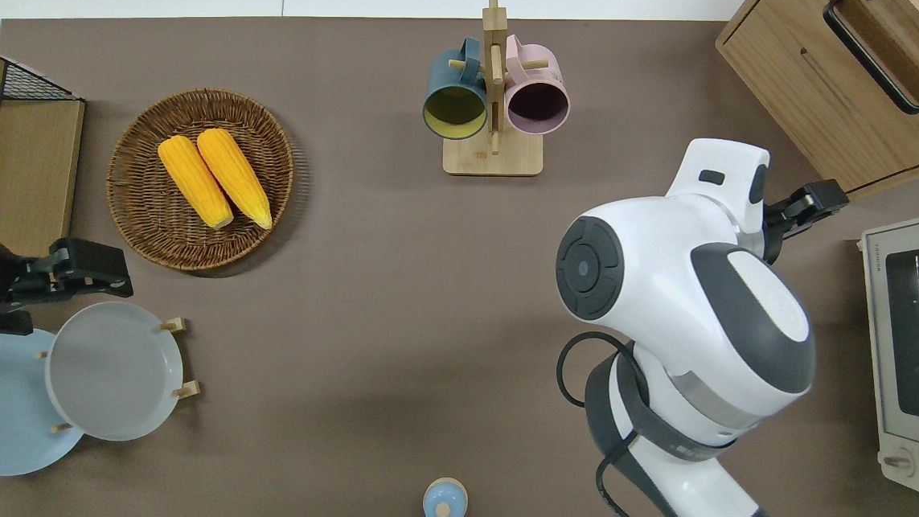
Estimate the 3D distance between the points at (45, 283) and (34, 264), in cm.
1.8
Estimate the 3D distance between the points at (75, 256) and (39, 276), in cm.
2.8
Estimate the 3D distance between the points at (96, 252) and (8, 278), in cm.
5.9
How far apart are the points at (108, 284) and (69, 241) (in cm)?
6.2
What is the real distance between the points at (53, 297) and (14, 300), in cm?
2.4
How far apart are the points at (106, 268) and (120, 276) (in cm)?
1.5
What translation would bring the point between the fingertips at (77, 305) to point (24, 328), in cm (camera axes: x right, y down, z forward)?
-3.7, 1.9, -1.4
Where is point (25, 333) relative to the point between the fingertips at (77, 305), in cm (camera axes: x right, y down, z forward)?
-3.5, 2.3, -1.5
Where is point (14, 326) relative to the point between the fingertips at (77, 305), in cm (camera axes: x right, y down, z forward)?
-3.6, 1.6, -2.5
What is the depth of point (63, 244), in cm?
42.9
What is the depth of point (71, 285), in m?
0.459
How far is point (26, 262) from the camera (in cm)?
42.2
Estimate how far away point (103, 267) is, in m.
0.455
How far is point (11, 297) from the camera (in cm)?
42.7
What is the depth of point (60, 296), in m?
0.452
